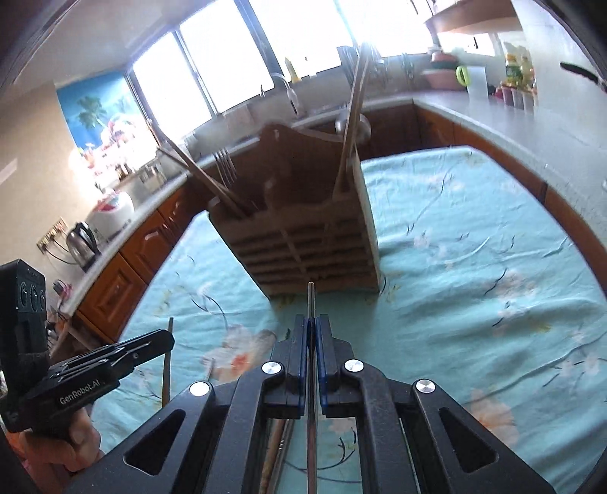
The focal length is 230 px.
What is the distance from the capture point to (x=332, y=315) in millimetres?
239

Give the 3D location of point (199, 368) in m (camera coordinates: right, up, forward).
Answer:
(-0.132, -0.131, 0.240)

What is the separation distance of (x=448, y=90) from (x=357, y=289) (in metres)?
1.449

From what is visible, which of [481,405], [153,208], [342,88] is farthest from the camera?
[342,88]

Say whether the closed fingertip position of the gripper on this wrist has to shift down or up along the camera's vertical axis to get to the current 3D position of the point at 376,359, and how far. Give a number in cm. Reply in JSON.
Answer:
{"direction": "down", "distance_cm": 5.0}

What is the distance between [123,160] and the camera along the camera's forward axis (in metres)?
1.378

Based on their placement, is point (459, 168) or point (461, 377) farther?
point (459, 168)

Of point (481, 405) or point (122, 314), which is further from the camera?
point (122, 314)

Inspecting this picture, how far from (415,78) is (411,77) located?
1.18 inches

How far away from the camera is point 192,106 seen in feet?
5.228

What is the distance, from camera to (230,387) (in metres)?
0.070

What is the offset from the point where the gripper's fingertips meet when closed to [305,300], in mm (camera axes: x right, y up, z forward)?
(-5, -9, 137)

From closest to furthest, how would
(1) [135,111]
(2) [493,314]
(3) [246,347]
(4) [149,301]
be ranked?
(2) [493,314], (3) [246,347], (4) [149,301], (1) [135,111]

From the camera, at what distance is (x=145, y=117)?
5.148 feet

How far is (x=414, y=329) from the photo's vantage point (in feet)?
0.633

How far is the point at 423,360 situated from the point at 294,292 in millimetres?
161

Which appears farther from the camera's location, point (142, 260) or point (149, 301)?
point (142, 260)

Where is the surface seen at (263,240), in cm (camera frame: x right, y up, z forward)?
(-4.3, 2.0, 22.1)

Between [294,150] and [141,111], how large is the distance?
249.9 cm

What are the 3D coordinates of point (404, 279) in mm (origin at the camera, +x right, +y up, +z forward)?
(103, -21, 237)

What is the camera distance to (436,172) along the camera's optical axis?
36.9 cm

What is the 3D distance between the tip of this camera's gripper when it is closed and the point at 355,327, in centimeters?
10.3

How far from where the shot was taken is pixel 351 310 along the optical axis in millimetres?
235

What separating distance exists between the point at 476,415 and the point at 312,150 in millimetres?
272

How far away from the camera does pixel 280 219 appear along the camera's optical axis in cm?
20.0

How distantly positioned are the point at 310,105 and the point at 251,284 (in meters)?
1.545

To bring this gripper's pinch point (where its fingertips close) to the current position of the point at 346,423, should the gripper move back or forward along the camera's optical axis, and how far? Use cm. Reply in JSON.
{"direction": "forward", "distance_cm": 2.4}
